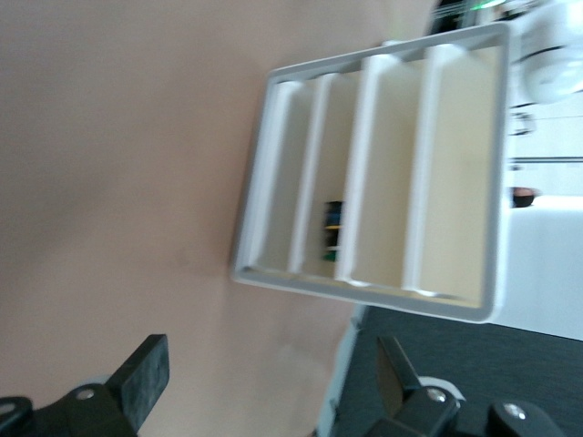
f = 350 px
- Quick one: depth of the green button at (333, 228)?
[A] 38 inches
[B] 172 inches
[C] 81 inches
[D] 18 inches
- [D] 18 inches
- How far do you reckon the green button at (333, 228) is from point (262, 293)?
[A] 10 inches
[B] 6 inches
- [B] 6 inches
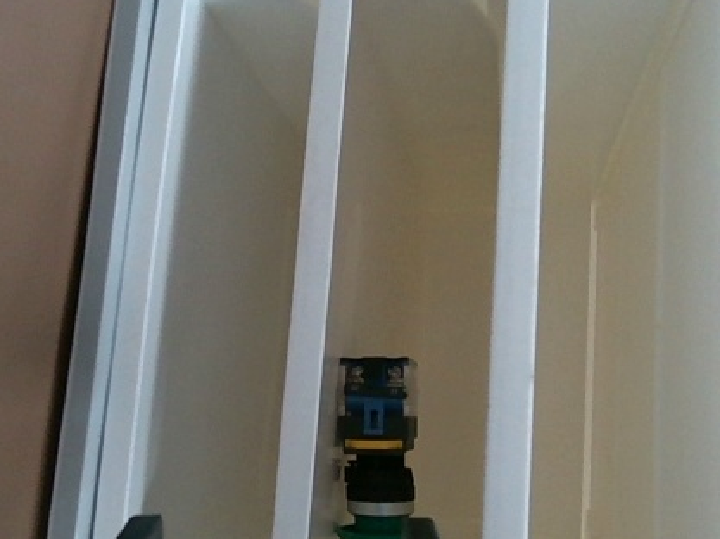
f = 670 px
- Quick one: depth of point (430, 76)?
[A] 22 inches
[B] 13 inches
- [B] 13 inches
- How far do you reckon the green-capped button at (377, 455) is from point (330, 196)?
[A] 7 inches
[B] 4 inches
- [B] 4 inches
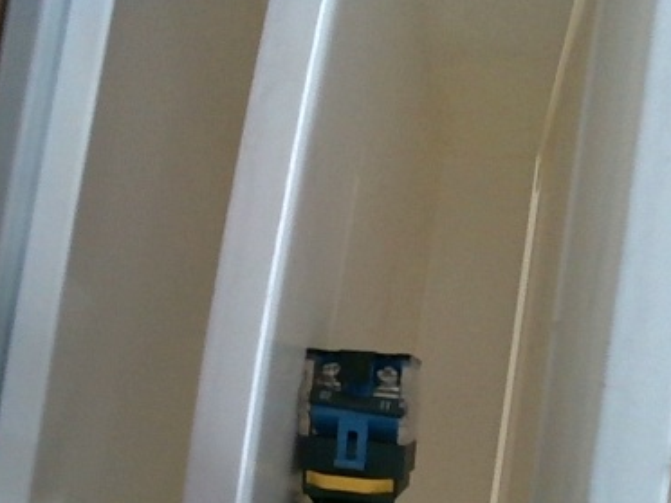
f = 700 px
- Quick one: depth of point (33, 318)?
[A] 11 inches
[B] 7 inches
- [B] 7 inches
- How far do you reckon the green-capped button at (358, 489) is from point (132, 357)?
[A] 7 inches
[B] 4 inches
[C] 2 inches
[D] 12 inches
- [B] 4 inches
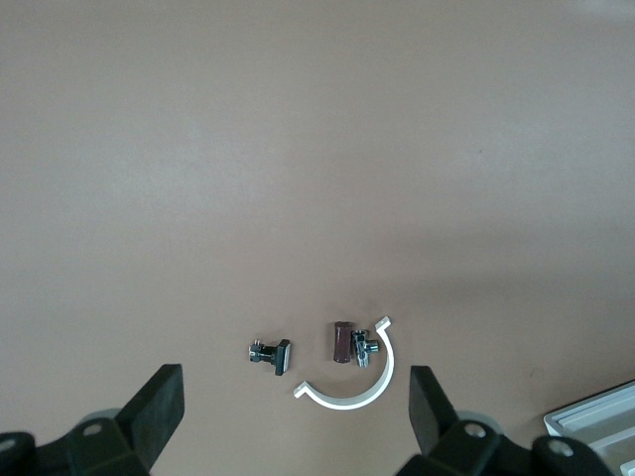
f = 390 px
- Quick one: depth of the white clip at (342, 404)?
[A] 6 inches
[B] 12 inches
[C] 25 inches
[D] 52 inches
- [C] 25 inches
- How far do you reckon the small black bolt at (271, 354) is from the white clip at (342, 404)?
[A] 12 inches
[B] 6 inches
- [B] 6 inches
